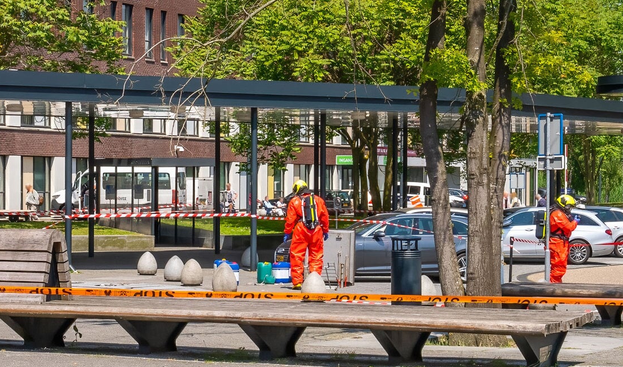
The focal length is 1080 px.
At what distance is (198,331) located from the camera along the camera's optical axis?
43.6 feet

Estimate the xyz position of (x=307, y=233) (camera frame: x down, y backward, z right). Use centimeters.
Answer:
(85, -1832, -7)

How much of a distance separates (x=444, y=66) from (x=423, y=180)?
67960 millimetres

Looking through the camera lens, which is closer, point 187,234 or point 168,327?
point 168,327

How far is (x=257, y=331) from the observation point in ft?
33.6

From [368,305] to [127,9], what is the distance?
50362mm

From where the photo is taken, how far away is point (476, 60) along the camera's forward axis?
11349 millimetres

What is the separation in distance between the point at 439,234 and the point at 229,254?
53.8 feet

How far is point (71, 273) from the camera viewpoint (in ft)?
70.7

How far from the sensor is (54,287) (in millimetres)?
10843

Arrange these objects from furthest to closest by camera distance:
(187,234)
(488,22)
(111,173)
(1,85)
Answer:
(111,173) > (187,234) > (1,85) > (488,22)

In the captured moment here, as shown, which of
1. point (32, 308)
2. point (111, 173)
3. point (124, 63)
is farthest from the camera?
point (124, 63)

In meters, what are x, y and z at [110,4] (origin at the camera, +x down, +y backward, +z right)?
(-9.47, -57.00, -10.60)

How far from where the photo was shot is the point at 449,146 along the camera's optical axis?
4259 centimetres

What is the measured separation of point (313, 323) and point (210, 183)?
141 feet

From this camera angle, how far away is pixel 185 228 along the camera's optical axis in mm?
33494

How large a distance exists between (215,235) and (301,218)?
10.3 meters

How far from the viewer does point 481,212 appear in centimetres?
1136

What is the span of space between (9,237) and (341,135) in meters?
31.0

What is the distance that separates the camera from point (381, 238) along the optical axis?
21.3 meters

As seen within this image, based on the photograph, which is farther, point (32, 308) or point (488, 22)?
point (488, 22)

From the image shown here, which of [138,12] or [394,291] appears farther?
[138,12]

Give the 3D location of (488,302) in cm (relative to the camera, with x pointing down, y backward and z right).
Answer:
(122, -1097, 181)
